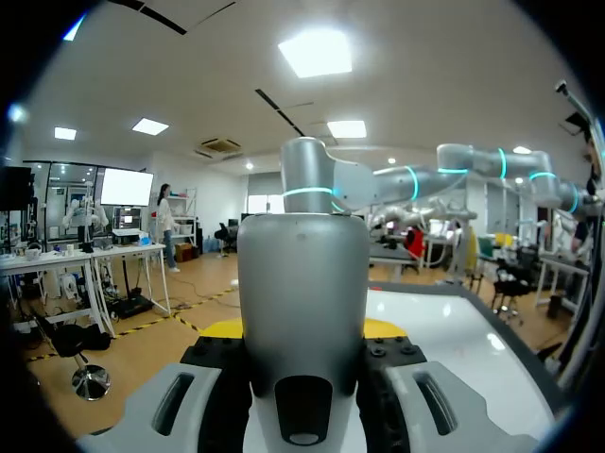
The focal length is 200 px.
estimated depth of the probe seen at (302, 274):
7 cm
closer to camera (the spot at pixel (388, 134) vs the spot at pixel (388, 315)):
the spot at pixel (388, 315)
the spot at pixel (368, 135) camera range:
323 cm
